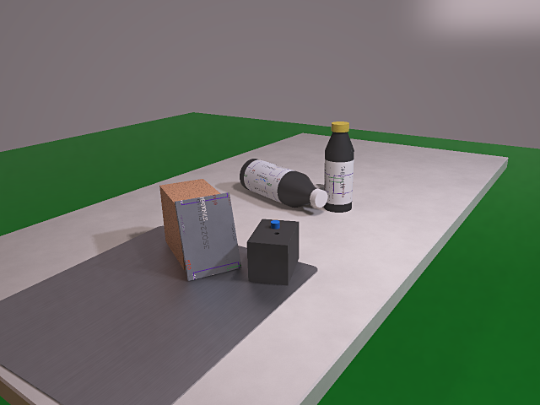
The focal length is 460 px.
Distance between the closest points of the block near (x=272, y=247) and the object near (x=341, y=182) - 190 millimetres
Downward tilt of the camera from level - 20°
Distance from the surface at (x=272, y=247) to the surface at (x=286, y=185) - 258 millimetres
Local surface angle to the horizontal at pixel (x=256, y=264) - 90°
